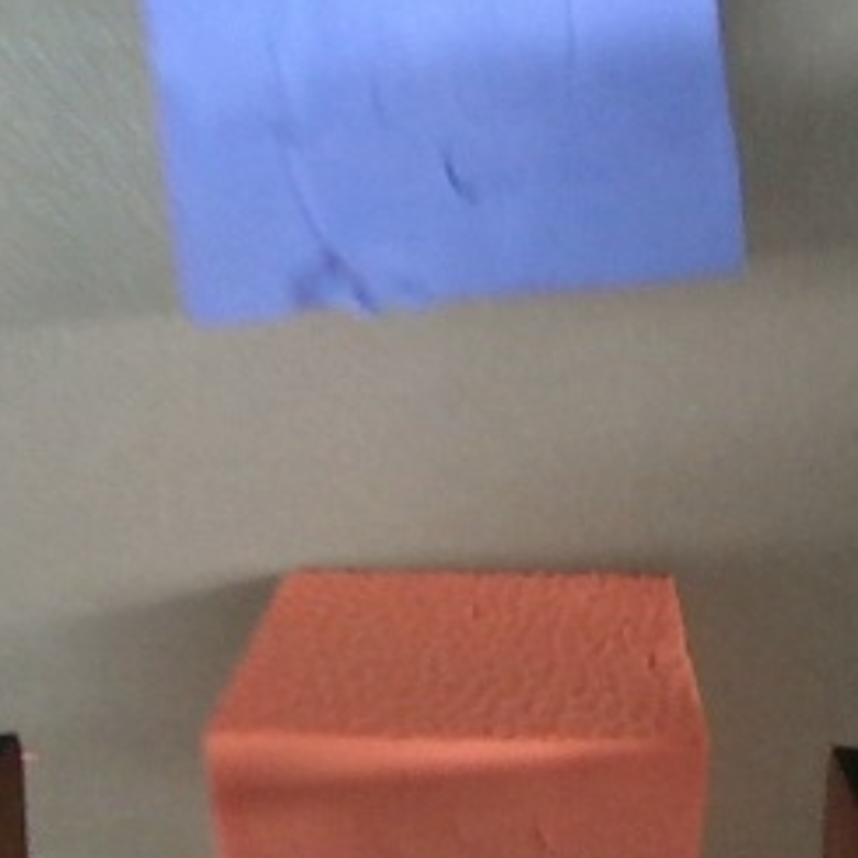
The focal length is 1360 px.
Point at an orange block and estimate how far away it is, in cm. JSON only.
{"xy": [457, 768], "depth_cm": 15.6}
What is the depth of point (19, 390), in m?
0.210
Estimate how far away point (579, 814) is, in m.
0.157
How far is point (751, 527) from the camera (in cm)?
21.1
